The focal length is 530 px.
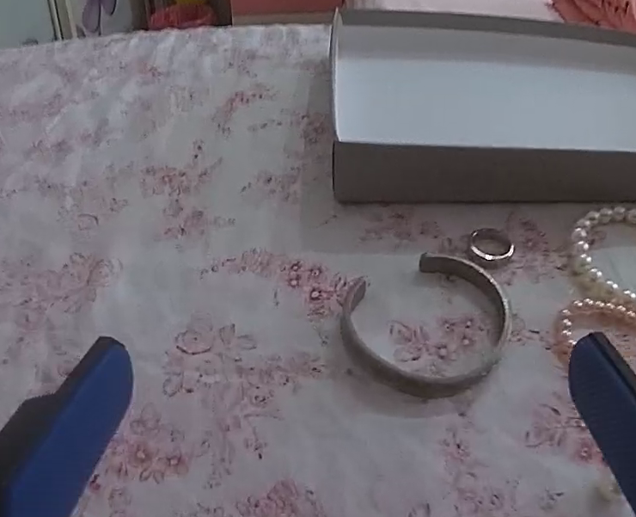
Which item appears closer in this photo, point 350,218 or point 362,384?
point 362,384

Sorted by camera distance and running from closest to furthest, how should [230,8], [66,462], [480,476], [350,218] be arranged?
[66,462] < [480,476] < [350,218] < [230,8]

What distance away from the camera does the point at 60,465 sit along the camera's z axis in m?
0.079

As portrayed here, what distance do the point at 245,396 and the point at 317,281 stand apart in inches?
2.43

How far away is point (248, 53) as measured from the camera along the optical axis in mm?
405

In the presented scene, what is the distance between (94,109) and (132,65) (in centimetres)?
7.4

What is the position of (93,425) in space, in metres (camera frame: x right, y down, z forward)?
(-0.044, 0.033, 0.093)

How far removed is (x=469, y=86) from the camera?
35.4 cm

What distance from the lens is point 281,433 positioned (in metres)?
0.174

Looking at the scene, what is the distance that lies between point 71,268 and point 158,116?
0.142 meters

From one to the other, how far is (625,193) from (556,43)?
0.206 metres

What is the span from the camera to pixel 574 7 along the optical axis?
4.246 feet

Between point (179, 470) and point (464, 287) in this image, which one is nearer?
point (179, 470)

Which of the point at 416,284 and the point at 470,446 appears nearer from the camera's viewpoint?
the point at 470,446

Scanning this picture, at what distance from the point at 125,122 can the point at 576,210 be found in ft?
0.928

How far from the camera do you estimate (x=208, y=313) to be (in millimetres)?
212

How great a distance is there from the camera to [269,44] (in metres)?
0.418

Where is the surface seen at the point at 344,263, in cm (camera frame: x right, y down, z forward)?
(1.1, 0.2, 23.2)

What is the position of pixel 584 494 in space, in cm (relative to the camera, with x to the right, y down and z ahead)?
(8.7, 8.2, 14.9)

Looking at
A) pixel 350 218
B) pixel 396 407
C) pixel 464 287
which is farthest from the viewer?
pixel 350 218

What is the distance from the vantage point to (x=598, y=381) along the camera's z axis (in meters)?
0.096

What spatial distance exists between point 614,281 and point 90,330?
23.1cm

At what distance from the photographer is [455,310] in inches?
8.29
